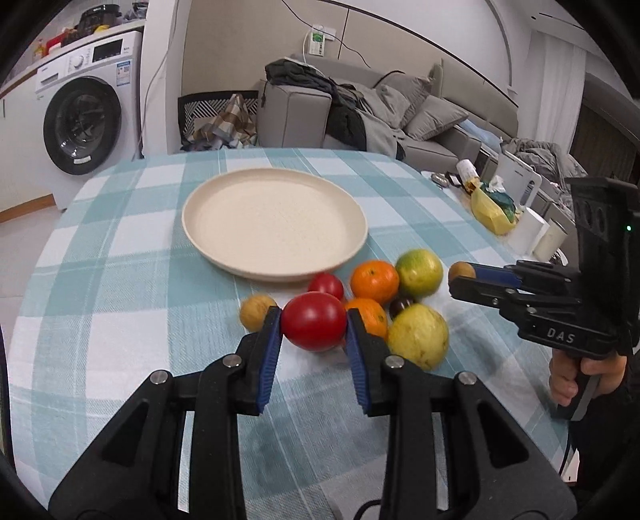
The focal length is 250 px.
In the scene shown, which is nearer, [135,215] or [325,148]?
[135,215]

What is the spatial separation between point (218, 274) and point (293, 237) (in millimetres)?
88

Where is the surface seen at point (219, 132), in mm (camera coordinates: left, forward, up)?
(556, 1262, 702)

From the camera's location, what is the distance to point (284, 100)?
2.758 ft

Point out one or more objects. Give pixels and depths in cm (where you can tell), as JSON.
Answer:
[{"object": "red tomato", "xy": [315, 320], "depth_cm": 10.3}, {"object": "plate", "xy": [223, 255]}, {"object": "dark plum", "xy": [402, 306]}]

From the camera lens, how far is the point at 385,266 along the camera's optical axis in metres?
0.198

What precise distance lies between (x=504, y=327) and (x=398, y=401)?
249 mm

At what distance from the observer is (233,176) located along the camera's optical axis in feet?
0.980

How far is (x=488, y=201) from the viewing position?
1.833 ft

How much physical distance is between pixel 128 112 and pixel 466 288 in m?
1.240

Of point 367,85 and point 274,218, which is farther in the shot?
point 367,85

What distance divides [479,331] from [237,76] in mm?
1682

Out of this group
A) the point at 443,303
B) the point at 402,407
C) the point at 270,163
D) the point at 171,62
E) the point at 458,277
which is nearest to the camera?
the point at 402,407

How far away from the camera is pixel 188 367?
14.0cm

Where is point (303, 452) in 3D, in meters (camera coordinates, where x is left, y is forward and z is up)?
(0.006, 0.113, -0.123)

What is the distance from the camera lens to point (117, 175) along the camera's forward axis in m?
0.308

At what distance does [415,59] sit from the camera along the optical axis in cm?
137.4

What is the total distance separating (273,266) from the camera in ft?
0.724
